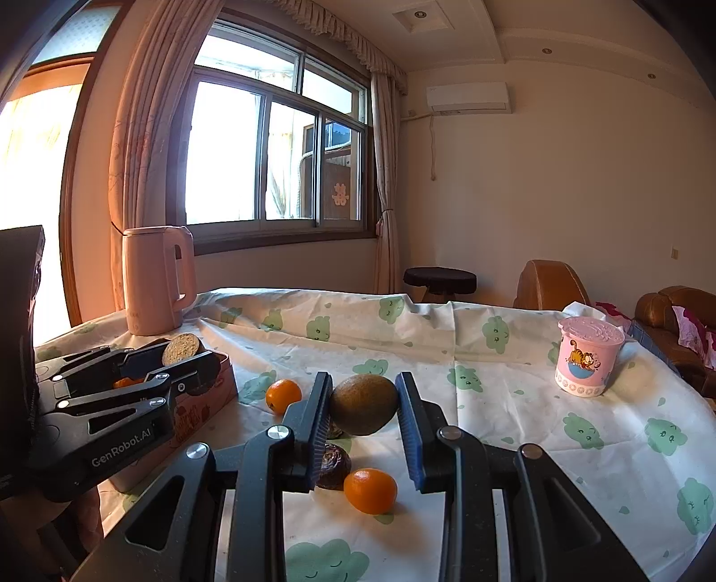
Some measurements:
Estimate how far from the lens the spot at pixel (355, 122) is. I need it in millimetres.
1999 mm.
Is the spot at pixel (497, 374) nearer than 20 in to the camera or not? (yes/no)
Yes.
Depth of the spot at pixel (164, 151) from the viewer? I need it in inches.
32.7 in.
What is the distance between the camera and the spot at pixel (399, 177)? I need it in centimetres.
240.6 cm.
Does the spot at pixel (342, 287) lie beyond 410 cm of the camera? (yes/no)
No.
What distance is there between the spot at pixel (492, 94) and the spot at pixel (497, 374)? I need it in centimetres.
257.8 cm.
